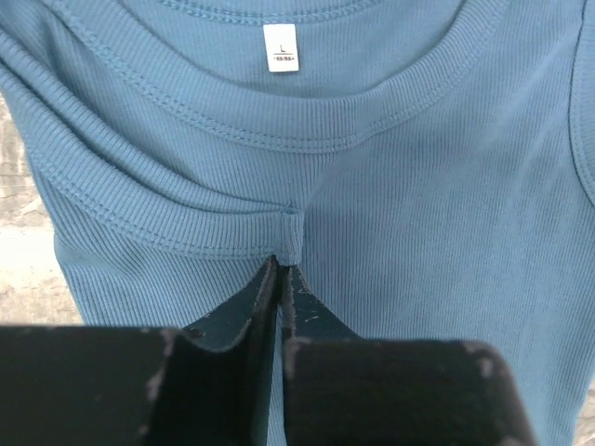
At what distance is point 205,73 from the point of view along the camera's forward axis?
13.3 cm

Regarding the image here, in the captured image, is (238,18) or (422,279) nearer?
(238,18)

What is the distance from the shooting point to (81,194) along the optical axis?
131 millimetres

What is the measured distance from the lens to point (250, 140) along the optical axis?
140 millimetres

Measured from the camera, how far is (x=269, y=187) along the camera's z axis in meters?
0.147

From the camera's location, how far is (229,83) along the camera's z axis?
0.447 feet

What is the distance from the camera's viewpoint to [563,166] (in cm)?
17.9

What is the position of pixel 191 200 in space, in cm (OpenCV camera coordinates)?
(-4.1, -1.0, 14.2)

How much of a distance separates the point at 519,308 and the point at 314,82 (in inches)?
6.37

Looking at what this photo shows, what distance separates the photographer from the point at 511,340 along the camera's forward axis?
0.200 metres

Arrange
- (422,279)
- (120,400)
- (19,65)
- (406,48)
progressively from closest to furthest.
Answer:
(120,400)
(19,65)
(406,48)
(422,279)

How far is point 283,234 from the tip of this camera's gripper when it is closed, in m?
0.014

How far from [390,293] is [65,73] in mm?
161

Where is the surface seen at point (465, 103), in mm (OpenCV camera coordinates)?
(75, -54, 160)

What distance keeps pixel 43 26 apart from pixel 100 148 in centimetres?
4.3

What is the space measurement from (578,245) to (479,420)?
0.214 m

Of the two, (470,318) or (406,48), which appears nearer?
(406,48)

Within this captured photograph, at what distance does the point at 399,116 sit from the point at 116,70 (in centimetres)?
11.1

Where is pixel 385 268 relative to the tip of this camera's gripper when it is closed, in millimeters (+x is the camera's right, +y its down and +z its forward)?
(48, 2, 22)

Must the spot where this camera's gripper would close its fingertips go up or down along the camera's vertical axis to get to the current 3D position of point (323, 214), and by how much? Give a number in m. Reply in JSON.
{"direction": "up", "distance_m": 0.023}

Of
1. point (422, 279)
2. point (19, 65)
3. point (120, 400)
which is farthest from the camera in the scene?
point (422, 279)

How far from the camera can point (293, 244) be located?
15.0cm

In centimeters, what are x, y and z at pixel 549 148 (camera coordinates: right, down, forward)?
(12.3, -3.8, 17.5)

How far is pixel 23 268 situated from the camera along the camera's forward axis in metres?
0.141

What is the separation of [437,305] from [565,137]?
0.338 feet

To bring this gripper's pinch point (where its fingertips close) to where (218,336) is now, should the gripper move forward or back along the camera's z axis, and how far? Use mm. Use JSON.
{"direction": "back", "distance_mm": 77}
